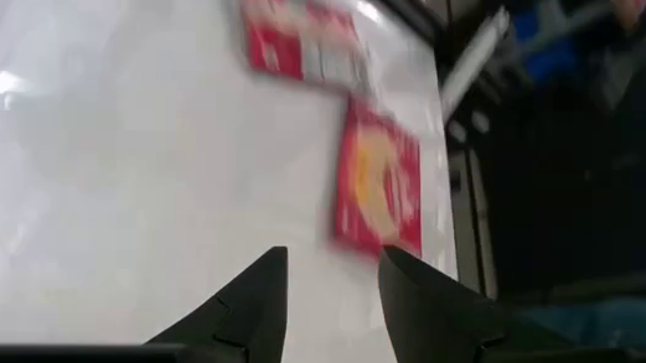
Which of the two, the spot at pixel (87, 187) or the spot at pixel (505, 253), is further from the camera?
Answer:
the spot at pixel (505, 253)
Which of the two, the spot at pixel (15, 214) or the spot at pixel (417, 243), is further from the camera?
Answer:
the spot at pixel (417, 243)
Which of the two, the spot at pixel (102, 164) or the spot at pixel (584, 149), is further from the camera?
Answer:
the spot at pixel (584, 149)
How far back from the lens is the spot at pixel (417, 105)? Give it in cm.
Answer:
50.4 centimeters
